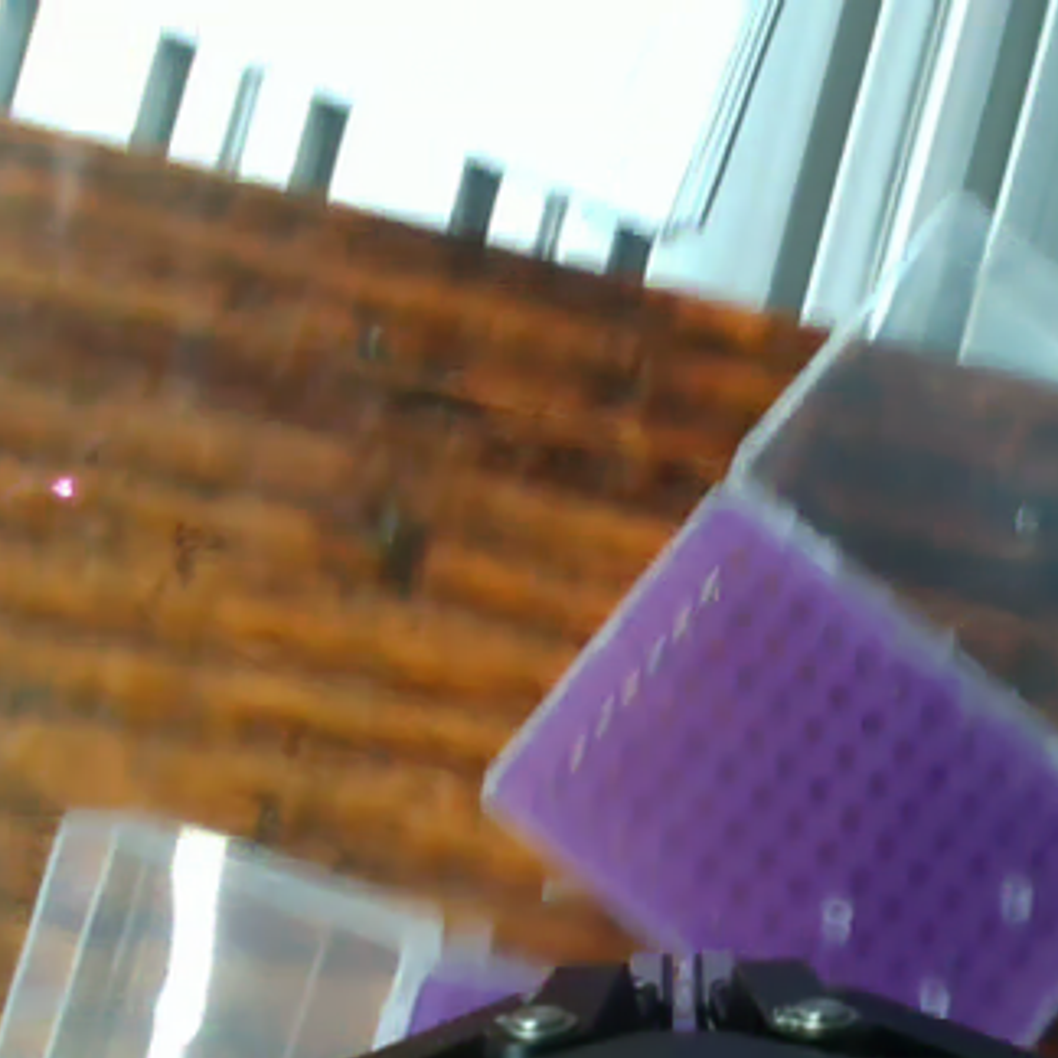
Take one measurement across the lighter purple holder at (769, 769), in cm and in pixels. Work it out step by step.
True span ≈ 12.3 cm
Opposite edges: (602, 632), (1057, 1005)
Span in pixels = sqrt((1057 - 602)^2 + (1005 - 632)^2) = 588 px
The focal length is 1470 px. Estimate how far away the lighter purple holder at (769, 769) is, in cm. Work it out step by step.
Distance = focal length * true span / span in pixels = 1470 * 12.3 / 588 = 30.8 cm
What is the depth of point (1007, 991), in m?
0.309
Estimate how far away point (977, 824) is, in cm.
31.1
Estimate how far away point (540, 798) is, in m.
0.310
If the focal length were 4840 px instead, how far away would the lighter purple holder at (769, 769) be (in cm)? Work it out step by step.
Distance = focal length * true span / span in pixels = 4840 * 12.3 / 588 = 101.2 cm
